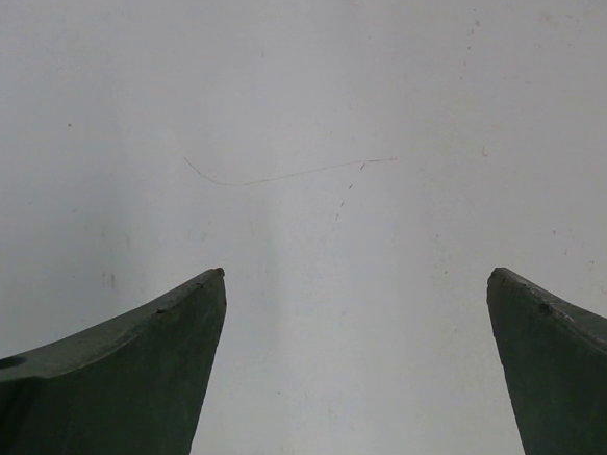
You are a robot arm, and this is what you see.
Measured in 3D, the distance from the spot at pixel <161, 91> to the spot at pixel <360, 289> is 22.4 cm.
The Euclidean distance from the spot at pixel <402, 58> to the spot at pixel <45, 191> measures 30.0 cm.
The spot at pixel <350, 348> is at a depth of 33.0 cm.
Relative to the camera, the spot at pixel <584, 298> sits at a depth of 32.6 cm.
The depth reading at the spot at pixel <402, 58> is 37.0 cm.
